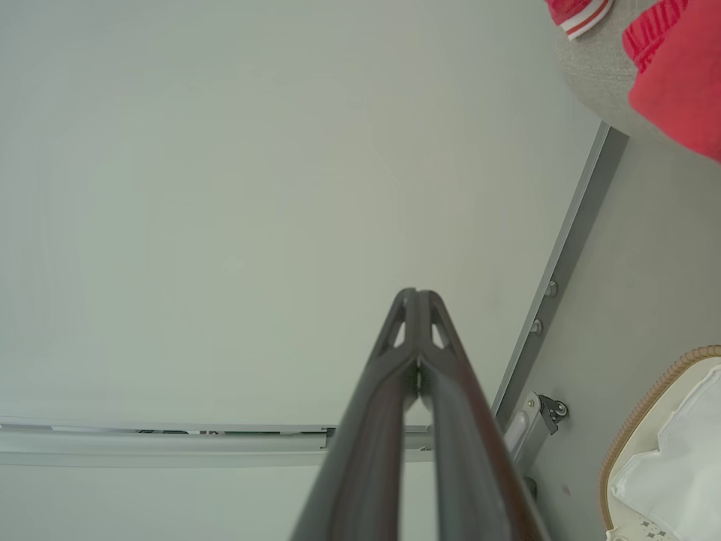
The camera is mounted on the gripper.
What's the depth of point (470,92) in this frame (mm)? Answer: That's 562 mm.
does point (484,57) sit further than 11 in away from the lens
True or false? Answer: true
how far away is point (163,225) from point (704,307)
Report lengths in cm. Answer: Just about 84.6 cm.
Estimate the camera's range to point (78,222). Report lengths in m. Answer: That's 0.661 m.
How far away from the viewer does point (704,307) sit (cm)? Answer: Approximately 44.3 cm.
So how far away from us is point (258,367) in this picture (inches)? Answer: Close to 32.6 in.
